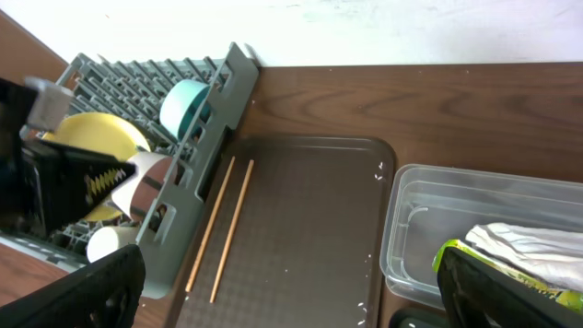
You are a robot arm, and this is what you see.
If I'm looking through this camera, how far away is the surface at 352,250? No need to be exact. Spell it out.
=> Four hundred eighteen millimetres.
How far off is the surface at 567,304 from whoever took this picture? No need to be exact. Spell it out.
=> Three hundred four millimetres.
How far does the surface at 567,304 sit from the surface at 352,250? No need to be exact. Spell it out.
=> Two hundred twenty-six millimetres.
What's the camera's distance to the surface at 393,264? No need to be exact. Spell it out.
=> Three hundred eighty-five millimetres.
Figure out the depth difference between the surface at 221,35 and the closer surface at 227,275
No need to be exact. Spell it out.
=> One hundred forty-seven millimetres.
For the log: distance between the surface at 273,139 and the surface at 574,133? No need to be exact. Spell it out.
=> Four hundred thirty-seven millimetres.
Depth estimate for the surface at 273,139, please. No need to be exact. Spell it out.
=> Five hundred forty-seven millimetres.
